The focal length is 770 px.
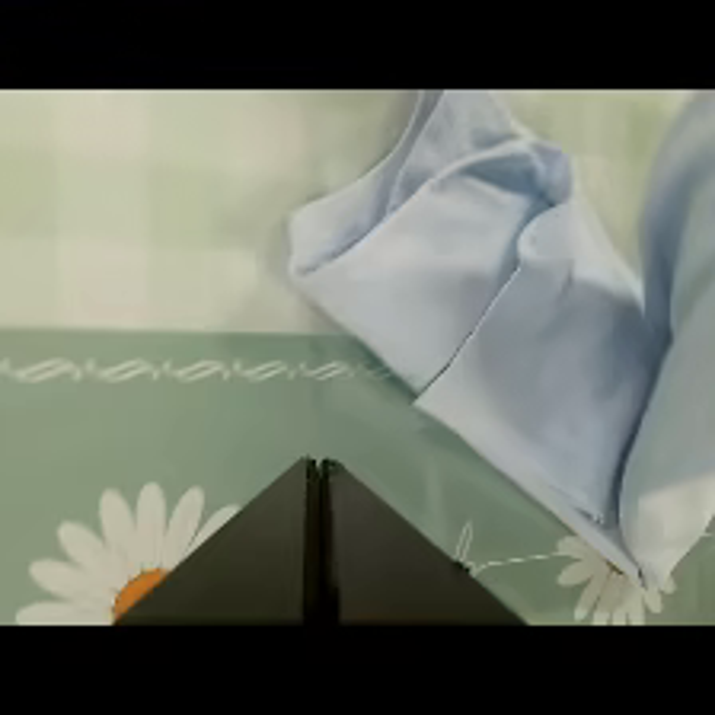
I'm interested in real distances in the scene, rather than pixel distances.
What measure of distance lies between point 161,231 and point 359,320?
4.39 inches

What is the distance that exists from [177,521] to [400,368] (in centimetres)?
14.2

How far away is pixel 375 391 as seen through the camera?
40.5cm

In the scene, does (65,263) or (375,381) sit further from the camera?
(375,381)

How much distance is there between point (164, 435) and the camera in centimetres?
35.0

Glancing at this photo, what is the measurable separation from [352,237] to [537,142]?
13.9 centimetres

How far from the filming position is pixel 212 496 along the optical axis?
1.190ft

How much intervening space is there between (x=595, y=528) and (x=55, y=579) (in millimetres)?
326

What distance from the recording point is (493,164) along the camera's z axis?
0.433 meters

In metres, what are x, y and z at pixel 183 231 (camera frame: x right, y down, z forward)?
(-0.069, -0.064, 0.352)

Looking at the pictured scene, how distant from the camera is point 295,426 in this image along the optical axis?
38.3 centimetres

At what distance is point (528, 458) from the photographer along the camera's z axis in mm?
456

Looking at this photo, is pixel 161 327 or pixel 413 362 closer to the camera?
pixel 161 327

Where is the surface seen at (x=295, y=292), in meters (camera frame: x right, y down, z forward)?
(-0.019, -0.039, 0.381)

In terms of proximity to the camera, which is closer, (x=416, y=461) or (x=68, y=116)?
(x=68, y=116)

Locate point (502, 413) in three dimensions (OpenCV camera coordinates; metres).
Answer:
(0.099, 0.025, 0.445)

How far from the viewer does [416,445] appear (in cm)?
41.9

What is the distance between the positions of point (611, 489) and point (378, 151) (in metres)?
0.258

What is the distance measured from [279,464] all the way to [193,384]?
60 mm

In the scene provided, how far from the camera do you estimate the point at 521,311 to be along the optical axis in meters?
0.446

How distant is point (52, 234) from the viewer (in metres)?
0.324
